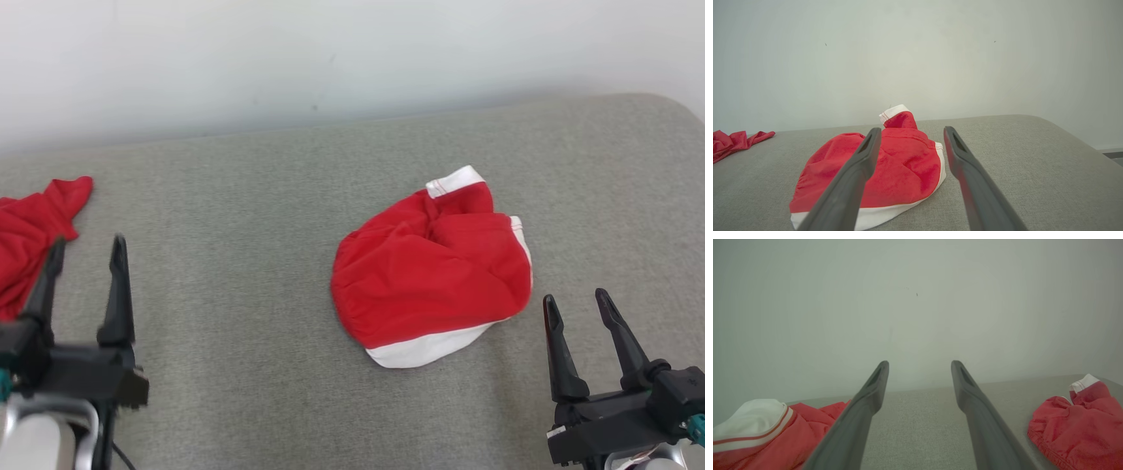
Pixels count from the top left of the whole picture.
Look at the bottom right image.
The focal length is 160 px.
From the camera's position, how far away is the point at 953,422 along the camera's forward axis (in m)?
0.304

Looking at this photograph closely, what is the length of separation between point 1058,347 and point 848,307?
2.669ft

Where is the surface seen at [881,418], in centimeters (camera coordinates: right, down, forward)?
(-7.5, 11.6, 31.7)

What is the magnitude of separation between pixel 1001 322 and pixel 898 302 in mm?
371

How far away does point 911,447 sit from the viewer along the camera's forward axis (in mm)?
253

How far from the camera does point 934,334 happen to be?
20.94 inches

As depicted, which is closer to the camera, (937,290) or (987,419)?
(987,419)

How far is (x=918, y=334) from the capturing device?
523 mm

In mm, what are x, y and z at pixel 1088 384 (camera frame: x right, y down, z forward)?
(317, 43, 271)

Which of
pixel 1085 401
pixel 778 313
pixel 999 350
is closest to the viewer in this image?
pixel 1085 401

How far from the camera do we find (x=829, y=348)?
19.55 inches

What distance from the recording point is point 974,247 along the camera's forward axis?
459 millimetres

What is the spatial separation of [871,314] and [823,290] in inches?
5.73

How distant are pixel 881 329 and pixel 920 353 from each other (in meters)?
0.151

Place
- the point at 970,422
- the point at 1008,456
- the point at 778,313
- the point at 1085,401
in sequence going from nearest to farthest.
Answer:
the point at 1008,456 < the point at 970,422 < the point at 1085,401 < the point at 778,313

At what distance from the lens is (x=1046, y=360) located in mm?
640

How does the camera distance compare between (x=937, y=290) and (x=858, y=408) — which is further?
(x=937, y=290)

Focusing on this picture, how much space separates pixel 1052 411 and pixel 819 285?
64.2 centimetres

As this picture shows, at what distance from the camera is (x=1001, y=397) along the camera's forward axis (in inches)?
15.14

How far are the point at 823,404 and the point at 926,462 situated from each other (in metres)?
0.282

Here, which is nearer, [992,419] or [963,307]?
[992,419]

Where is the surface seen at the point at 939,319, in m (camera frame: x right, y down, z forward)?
(0.070, -0.138, 0.517)

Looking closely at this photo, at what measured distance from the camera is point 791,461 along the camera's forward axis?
0.595ft
